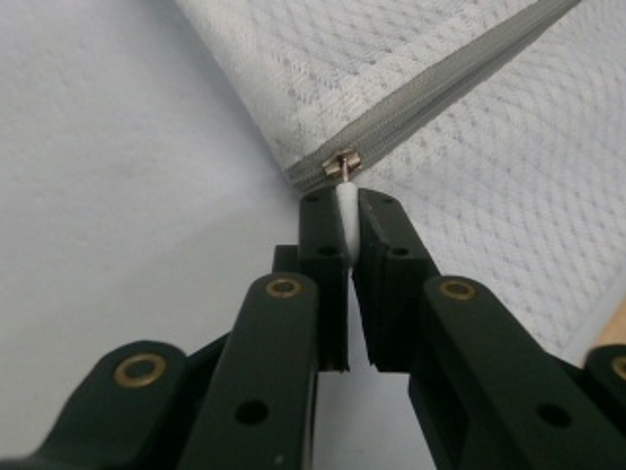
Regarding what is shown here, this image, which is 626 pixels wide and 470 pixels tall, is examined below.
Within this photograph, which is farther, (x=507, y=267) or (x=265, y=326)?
(x=507, y=267)

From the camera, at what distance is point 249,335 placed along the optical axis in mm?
63

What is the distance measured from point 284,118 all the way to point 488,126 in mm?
76

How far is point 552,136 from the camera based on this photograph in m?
0.148

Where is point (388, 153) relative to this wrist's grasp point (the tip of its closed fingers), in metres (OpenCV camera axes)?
(0.010, -0.025, 0.009)

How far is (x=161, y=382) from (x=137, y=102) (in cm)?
8.5

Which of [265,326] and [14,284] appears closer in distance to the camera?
[265,326]

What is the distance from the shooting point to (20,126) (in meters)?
0.106

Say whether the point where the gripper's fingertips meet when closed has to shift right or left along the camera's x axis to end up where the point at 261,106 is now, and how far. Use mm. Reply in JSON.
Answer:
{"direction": "left", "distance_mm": 25}

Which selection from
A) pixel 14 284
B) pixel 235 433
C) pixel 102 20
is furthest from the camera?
pixel 102 20

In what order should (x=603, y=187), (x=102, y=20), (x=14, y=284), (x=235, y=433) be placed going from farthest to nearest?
(x=603, y=187) → (x=102, y=20) → (x=14, y=284) → (x=235, y=433)

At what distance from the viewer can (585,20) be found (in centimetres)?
16.8

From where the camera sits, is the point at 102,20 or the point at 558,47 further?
the point at 558,47

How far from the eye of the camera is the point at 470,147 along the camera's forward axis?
0.137m

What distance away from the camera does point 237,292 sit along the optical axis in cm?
10.9

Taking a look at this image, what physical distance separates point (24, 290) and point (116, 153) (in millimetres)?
39

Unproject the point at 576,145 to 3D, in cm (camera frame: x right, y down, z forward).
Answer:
(9.4, -3.2, 15.0)

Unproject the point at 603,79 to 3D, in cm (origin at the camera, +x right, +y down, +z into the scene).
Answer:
(11.2, -6.0, 16.2)

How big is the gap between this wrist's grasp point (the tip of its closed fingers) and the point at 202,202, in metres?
0.041

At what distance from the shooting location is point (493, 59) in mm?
142

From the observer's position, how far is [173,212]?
11.0 cm

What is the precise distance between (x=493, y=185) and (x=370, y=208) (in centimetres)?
6.1

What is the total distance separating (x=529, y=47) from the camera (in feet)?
0.506

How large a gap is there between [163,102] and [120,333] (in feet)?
0.204

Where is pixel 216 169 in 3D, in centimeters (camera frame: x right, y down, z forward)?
(-2.6, -1.8, 11.6)

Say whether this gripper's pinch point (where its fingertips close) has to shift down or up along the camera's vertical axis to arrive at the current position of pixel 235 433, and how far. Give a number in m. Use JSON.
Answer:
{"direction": "down", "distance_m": 0.021}
